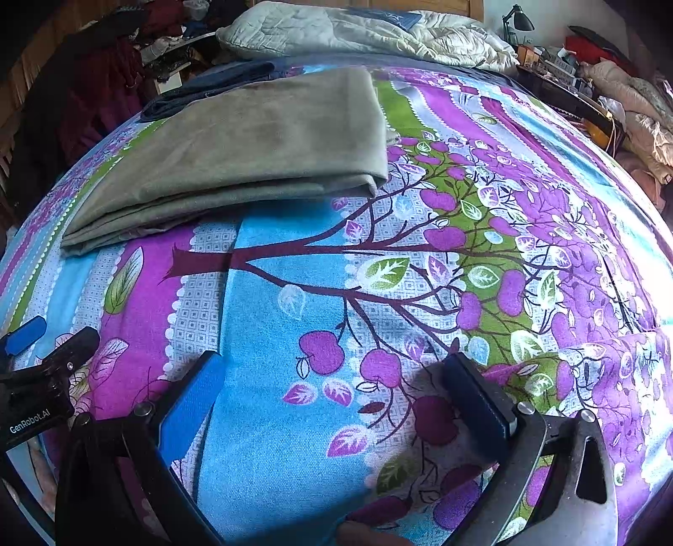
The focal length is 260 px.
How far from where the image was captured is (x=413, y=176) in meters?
0.187

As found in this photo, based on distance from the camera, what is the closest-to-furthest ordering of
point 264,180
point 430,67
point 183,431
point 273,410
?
point 183,431, point 273,410, point 264,180, point 430,67

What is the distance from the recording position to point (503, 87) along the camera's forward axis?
0.552 m

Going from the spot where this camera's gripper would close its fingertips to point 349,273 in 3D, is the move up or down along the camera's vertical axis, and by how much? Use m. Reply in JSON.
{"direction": "up", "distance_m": 0.040}

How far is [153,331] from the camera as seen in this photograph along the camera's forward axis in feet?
0.404

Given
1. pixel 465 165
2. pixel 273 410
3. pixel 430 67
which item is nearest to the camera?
pixel 273 410

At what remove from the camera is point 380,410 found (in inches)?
3.95

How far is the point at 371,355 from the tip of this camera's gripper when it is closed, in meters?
0.022

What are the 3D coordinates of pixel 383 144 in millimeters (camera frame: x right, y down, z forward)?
(34, -93, 160)

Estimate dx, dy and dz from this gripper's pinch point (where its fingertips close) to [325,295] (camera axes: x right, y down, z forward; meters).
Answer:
(-0.006, -0.029, 0.002)

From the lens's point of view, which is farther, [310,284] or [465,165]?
[465,165]

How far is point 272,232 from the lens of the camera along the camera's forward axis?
0.156 m

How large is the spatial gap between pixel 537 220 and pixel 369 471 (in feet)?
0.691

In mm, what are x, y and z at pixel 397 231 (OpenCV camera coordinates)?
(38, -30, 154)

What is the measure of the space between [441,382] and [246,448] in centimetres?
9.1

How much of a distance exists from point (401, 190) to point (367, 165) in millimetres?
47

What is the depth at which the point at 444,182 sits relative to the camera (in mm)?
183

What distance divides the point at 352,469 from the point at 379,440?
1.7cm

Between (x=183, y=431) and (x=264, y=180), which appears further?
(x=264, y=180)

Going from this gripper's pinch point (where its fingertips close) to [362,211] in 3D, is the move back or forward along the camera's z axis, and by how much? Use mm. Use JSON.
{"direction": "forward", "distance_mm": 35}

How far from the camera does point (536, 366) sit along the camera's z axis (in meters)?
0.099

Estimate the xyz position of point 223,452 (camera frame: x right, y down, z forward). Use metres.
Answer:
(-0.049, 0.075, 0.087)

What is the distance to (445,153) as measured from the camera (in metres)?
0.213

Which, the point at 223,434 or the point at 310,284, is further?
the point at 310,284

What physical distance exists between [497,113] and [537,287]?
0.407 metres

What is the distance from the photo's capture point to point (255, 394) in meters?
0.105

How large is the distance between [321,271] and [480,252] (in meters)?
0.099
